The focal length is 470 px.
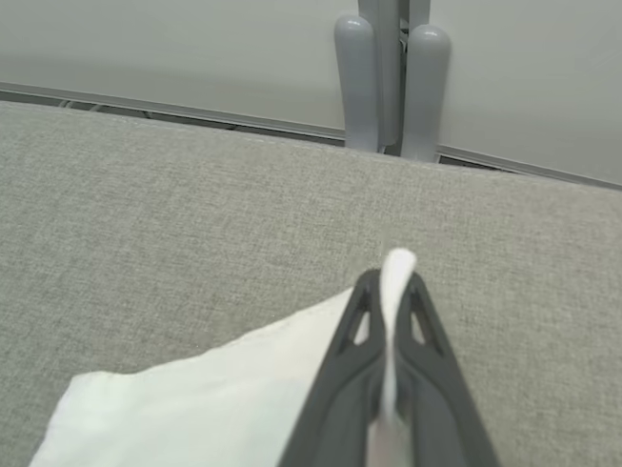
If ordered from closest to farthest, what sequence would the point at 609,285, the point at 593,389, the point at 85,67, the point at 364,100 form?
the point at 593,389 < the point at 609,285 < the point at 364,100 < the point at 85,67

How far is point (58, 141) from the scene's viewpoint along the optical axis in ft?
0.781

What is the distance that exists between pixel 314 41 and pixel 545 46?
214mm

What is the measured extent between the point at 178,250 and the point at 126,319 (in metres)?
0.032

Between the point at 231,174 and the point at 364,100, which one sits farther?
the point at 364,100

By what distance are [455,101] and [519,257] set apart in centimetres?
34.0

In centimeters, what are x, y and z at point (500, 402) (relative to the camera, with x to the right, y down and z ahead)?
(6.0, 5.4, 13.9)

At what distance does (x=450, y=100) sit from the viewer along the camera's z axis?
0.471 metres

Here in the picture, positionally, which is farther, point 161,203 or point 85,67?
point 85,67

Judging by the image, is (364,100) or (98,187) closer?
(98,187)

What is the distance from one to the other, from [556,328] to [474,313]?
29 mm

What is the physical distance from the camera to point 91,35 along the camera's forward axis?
0.560 meters

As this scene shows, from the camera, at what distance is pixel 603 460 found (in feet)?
0.409

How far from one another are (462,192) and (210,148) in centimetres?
11.6

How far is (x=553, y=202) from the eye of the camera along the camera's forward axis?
7.41 inches

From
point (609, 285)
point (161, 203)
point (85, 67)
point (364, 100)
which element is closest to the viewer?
point (609, 285)

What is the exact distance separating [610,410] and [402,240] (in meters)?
0.093

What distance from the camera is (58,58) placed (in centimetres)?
61.2

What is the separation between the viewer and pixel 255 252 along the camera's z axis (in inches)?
7.27

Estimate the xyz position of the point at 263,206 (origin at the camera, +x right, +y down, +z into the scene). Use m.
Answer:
(-0.019, -0.011, 0.200)

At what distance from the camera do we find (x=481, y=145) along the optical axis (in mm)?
505

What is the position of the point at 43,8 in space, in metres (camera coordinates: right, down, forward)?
(-0.280, -0.238, 0.551)

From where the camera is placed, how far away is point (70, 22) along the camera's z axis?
1.821ft
